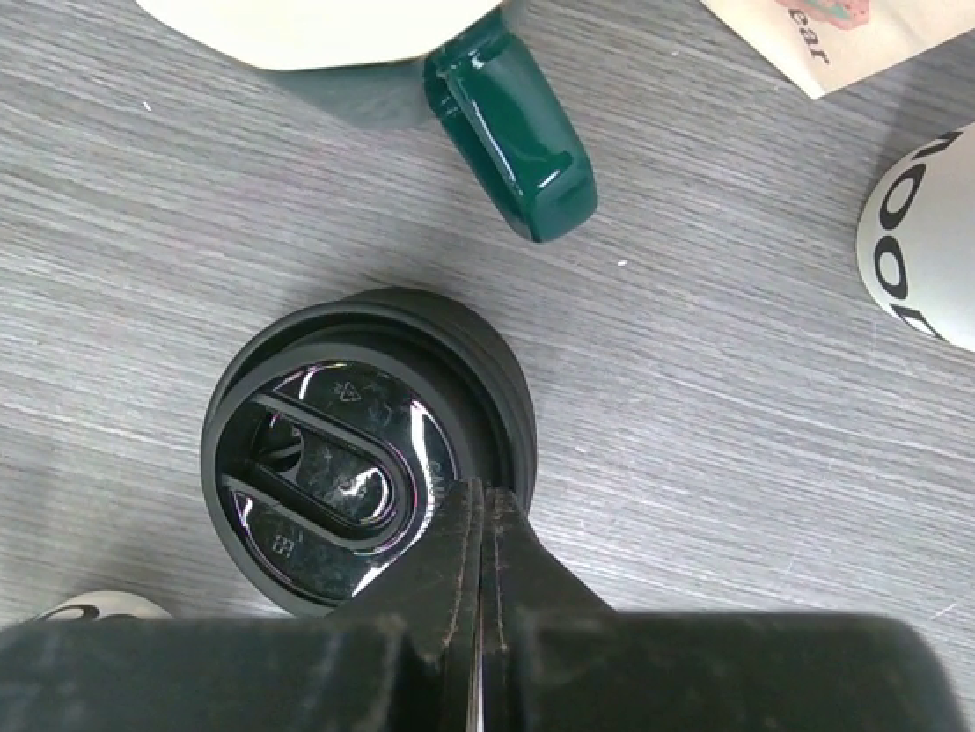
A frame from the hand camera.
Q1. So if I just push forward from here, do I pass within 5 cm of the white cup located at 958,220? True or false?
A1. False.

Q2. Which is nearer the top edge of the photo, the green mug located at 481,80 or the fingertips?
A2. The green mug located at 481,80 is nearer the top of the photo than the fingertips.

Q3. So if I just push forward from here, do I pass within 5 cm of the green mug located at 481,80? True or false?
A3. False.

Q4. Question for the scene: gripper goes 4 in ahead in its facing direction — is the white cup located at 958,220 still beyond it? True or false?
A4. False.

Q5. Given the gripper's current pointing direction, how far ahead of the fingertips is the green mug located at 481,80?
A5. Looks like 1.5 in.

